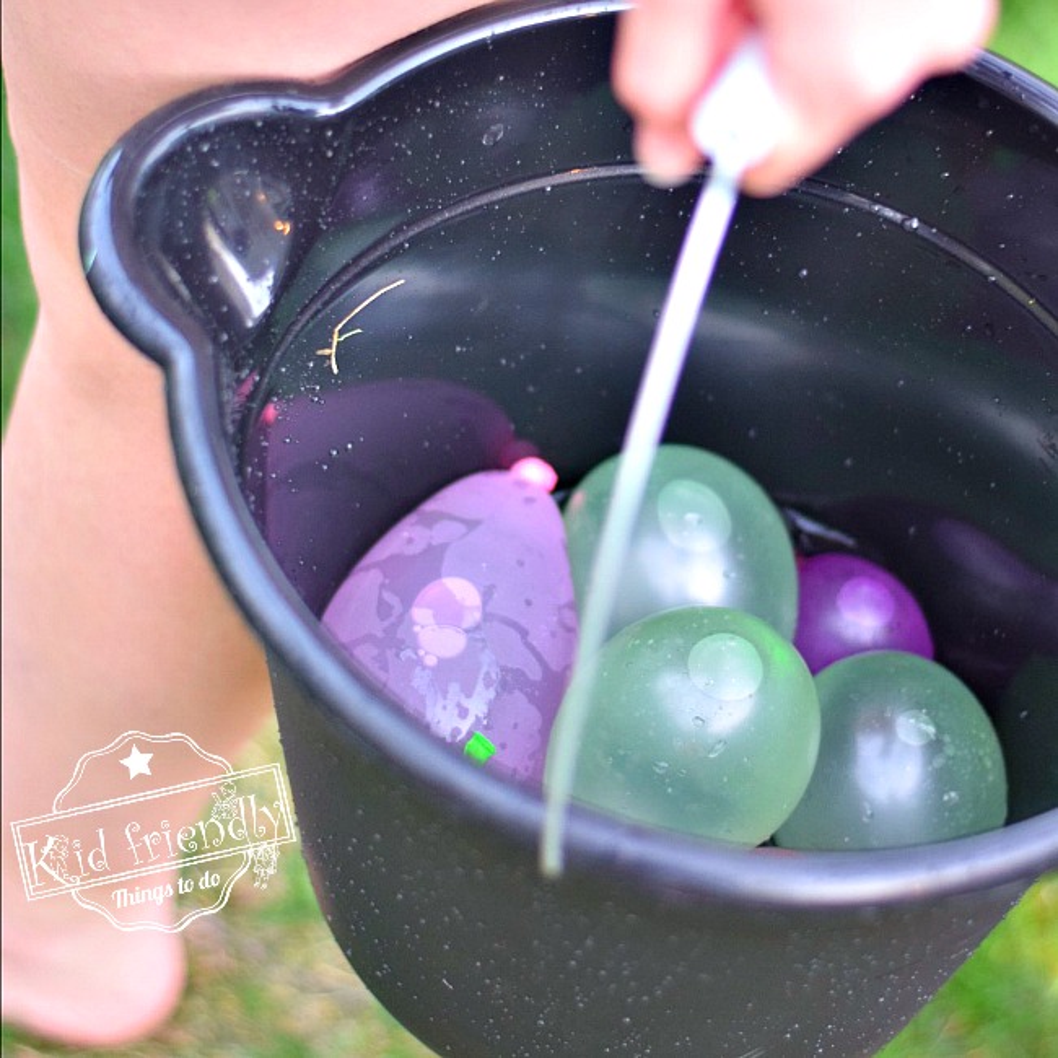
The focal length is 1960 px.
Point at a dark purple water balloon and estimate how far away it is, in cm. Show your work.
Location: (855, 611)
Edges: (798, 596), (928, 630)
Size in pixels = sqrt((928 - 798)^2 + (630 - 596)^2) = 134 px
True size: about 3.8 cm
Distance from the camera = focal length * true size / size in pixels = 1960 * 3.8 / 134 = 55.6 cm
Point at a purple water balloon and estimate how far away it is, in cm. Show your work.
Location: (469, 617)
Edges: (459, 480), (482, 764)
Size in pixels = sqrt((482 - 459)^2 + (764 - 480)^2) = 285 px
True size: about 7.5 cm
Distance from the camera = focal length * true size / size in pixels = 1960 * 7.5 / 285 = 51.6 cm
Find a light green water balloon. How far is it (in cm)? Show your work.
Location: (699, 725)
Edges: (552, 741), (816, 715)
Size in pixels = sqrt((816 - 552)^2 + (741 - 715)^2) = 265 px
True size: about 6.1 cm
Distance from the camera = focal length * true size / size in pixels = 1960 * 6.1 / 265 = 45.1 cm
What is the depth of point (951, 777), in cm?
48.3
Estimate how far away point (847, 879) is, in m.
0.365
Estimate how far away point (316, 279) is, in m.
0.475
